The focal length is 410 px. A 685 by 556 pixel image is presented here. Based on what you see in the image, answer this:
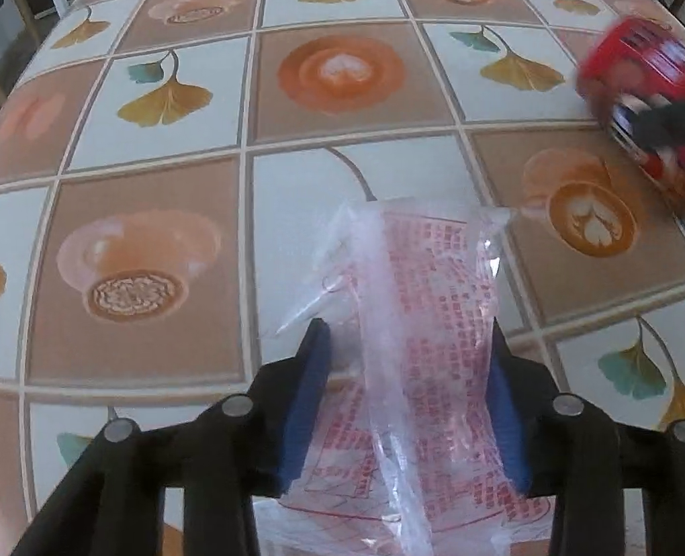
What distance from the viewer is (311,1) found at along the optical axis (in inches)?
8.93

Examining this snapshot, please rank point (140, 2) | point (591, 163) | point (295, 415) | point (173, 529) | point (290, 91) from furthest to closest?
point (140, 2), point (290, 91), point (591, 163), point (173, 529), point (295, 415)

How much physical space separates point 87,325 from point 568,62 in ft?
0.931

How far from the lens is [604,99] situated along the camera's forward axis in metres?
0.147

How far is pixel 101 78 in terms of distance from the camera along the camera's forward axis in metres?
0.198

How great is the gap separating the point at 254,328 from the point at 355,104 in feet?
0.370

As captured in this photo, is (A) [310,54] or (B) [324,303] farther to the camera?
(A) [310,54]

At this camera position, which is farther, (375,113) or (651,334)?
(375,113)

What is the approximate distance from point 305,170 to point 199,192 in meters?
0.045

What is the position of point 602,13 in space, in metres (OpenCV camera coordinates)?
(0.207, -0.215, 0.236)

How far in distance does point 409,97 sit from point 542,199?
0.080m

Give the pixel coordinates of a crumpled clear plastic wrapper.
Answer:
(425, 338)

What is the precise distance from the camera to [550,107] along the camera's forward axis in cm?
18.0

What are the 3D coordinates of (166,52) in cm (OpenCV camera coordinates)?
(-11.2, -13.0, 20.6)

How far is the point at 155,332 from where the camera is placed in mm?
134

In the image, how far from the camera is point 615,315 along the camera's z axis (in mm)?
131

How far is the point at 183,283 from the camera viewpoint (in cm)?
14.3

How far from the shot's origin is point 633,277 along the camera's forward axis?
0.137 meters
